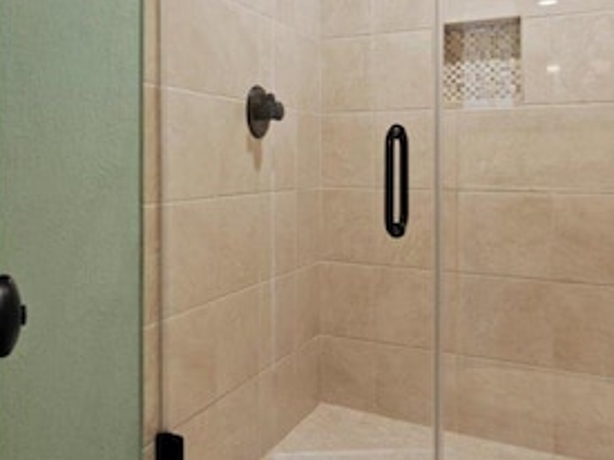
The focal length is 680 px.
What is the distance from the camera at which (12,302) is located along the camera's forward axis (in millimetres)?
629

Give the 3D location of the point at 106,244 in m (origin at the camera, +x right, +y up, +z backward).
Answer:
(-0.47, -0.04, -1.51)

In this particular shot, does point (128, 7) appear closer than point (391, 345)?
Yes

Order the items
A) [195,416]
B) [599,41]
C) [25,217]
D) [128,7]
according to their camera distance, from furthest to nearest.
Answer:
[599,41], [195,416], [128,7], [25,217]

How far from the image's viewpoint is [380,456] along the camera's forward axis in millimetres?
2097

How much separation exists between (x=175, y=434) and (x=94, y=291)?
0.49 m

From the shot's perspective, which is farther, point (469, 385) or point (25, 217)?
point (469, 385)

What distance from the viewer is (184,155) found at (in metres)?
1.75

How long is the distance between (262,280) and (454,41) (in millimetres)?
921

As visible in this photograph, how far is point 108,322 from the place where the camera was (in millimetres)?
1540

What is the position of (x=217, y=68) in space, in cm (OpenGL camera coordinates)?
(-25, 45, -182)

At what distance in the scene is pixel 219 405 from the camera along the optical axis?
6.35 feet

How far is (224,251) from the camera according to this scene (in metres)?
1.90

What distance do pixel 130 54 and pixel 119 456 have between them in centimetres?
96

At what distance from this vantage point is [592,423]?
7.88 feet

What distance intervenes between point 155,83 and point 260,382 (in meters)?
0.94

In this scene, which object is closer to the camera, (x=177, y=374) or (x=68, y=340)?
(x=68, y=340)

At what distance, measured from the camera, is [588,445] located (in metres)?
2.41

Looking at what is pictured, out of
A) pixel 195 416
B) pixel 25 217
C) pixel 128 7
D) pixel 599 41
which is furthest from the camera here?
pixel 599 41

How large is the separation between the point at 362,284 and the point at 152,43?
0.92m

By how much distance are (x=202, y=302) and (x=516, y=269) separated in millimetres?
1062

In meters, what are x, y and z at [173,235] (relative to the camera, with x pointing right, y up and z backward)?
(-0.35, -0.01, -1.74)

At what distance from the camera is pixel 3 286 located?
63 cm
